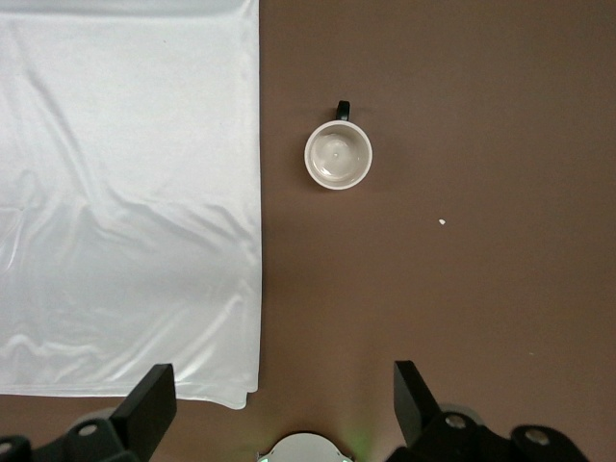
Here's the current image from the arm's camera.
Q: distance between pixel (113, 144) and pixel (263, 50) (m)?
0.290 meters
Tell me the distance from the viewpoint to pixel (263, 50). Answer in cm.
58.0 centimeters
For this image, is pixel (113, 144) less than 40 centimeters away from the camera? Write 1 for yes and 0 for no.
0
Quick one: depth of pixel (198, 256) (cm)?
64.1 centimeters
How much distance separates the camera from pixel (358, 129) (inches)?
21.9 inches
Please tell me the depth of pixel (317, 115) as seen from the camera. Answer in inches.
23.5 inches
